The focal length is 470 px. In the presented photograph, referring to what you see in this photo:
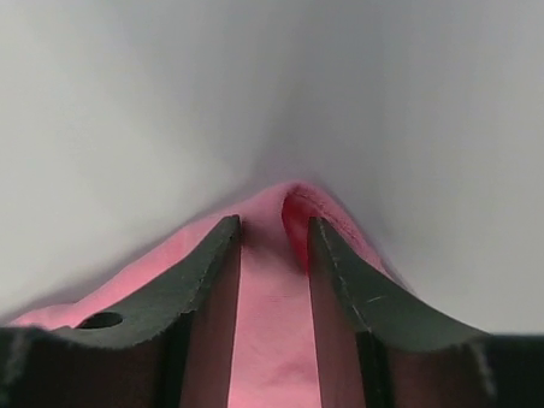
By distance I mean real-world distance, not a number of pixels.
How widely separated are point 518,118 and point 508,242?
43mm

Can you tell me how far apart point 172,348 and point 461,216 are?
0.404ft

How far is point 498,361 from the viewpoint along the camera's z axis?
0.112ft

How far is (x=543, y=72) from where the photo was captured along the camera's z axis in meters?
0.136

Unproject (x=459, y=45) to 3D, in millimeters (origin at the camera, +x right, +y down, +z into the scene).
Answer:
(57, -48, 138)

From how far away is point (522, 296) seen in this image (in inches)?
6.43

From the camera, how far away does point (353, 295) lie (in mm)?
89

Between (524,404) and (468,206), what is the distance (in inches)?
5.34

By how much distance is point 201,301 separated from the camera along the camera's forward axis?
0.276 feet

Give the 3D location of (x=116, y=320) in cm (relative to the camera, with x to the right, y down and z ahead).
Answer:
(-2.5, 1.8, 7.4)

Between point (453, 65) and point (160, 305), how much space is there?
114 millimetres

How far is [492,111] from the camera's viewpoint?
0.144 metres

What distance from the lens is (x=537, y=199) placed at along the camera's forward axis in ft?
0.493

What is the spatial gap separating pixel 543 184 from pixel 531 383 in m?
0.136

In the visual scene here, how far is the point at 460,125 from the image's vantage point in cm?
14.8

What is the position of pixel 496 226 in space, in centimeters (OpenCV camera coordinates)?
(7.8, 0.7, 15.8)

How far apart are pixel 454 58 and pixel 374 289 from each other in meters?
0.086

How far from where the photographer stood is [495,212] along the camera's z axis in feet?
0.512
